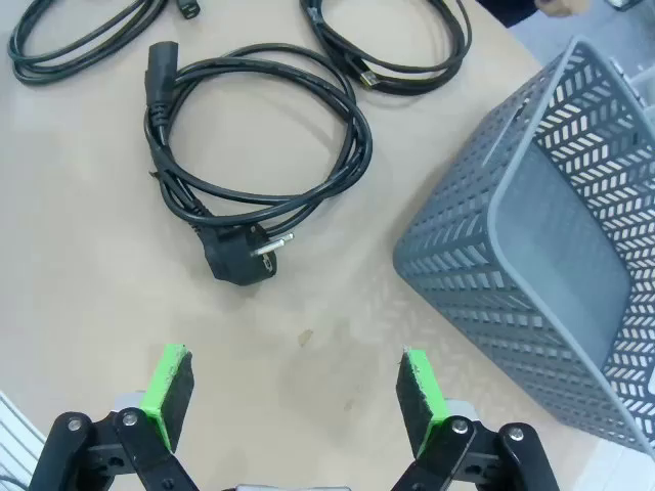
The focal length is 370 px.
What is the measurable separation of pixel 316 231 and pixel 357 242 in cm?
3.1

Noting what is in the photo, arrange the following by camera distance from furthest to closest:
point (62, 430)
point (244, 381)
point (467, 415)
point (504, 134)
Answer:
point (244, 381) → point (504, 134) → point (467, 415) → point (62, 430)

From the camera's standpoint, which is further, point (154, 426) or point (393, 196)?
point (393, 196)

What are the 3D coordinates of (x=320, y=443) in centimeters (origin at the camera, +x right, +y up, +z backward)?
(-0.5, -13.5, -24.3)

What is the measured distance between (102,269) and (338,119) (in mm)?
205

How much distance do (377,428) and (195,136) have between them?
25.0 cm

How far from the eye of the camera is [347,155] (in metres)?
0.255

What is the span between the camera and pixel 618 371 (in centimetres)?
29.5

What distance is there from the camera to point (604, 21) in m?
1.122

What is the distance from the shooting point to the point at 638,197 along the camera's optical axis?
0.885 ft

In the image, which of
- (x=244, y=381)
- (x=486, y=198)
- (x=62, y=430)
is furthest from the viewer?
(x=244, y=381)

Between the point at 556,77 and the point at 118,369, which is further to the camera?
the point at 118,369

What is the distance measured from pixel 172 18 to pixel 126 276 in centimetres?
21.5

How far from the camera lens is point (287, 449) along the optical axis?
23.6 centimetres

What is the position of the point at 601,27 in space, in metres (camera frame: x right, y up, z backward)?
(1.286, 1.069, -1.150)

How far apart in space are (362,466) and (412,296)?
0.447ft

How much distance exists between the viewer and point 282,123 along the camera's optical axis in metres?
0.263

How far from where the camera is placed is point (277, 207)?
0.733 ft

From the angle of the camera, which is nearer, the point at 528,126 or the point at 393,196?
the point at 528,126

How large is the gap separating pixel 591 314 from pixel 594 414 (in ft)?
0.479

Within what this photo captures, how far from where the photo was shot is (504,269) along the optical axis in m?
0.151

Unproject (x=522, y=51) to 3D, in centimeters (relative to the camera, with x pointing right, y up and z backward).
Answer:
(22.6, 23.6, -34.4)

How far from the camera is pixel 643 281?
32.7 cm
